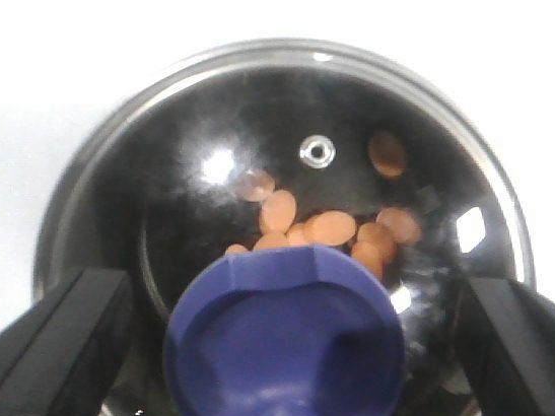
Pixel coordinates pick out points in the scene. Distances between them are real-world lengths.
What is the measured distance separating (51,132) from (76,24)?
0.05m

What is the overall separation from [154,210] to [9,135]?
0.268 feet

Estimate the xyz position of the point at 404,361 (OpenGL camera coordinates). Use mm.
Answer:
(32, -39, -127)

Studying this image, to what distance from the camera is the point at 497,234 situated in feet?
0.54

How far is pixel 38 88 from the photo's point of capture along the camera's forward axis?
0.814 feet

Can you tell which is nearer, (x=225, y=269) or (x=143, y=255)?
(x=225, y=269)

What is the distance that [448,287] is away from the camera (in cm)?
22.0

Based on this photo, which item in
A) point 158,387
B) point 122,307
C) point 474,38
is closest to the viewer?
point 122,307

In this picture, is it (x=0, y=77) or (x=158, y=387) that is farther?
(x=0, y=77)

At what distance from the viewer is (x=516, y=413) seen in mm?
80

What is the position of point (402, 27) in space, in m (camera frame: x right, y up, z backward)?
(0.061, 0.088, -0.239)

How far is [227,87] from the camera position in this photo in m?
0.17

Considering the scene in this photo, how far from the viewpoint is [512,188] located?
166mm

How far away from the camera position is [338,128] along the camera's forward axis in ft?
0.77

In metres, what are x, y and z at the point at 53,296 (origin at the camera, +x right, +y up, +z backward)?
(-0.038, -0.015, -0.087)

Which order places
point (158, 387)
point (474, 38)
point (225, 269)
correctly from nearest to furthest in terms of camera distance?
point (225, 269), point (158, 387), point (474, 38)

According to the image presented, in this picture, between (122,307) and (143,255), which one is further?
(143,255)

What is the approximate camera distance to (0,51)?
24.6 centimetres

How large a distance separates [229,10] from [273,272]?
0.531 feet

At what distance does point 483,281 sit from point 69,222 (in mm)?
133

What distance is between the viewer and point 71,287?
0.296ft

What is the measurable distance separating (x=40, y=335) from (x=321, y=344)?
0.07 m

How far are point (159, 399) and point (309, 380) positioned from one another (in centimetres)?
10.8
